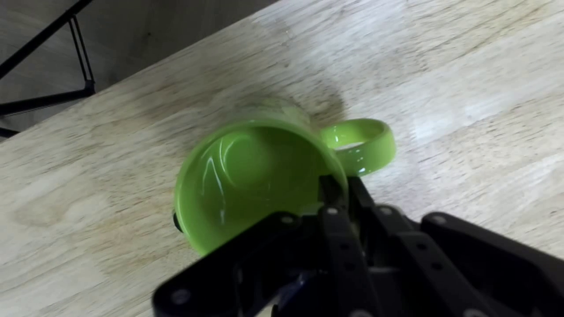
| the point at (500, 207) depth | 10.5in |
| the mug located at (251, 171) distance to camera | 9.6in |
| range to the point at (146, 46) | 34.5in |
| the point at (394, 291) depth from viewpoint | 3.5in |
| the point at (24, 279) z distance from camera | 11.1in |
